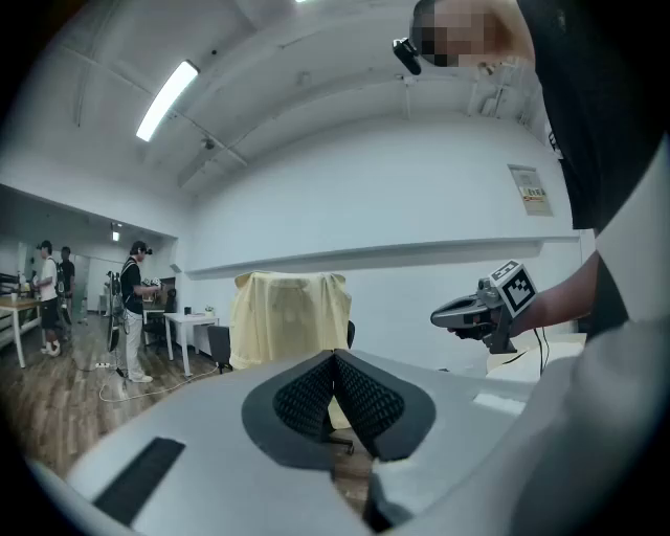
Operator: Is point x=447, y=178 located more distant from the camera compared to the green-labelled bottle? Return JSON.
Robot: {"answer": null}
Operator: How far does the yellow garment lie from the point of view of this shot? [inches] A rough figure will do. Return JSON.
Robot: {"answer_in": 20}
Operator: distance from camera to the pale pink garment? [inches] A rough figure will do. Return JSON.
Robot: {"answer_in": null}
